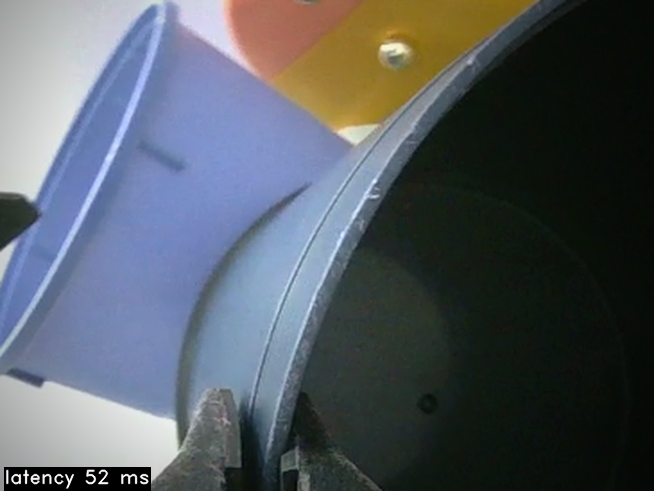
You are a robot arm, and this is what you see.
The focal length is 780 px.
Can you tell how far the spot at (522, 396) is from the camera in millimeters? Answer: 240 millimetres
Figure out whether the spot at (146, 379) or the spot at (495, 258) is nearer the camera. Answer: the spot at (495, 258)
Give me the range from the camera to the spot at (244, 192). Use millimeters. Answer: 400 millimetres
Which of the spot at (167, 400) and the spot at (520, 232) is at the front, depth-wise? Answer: the spot at (520, 232)
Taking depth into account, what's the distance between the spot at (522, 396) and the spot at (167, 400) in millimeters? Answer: 254 millimetres
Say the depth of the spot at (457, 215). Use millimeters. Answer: 239 millimetres
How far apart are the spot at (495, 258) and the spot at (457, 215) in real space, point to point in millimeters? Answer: 18 millimetres
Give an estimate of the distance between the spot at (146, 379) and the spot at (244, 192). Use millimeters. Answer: 118 millimetres
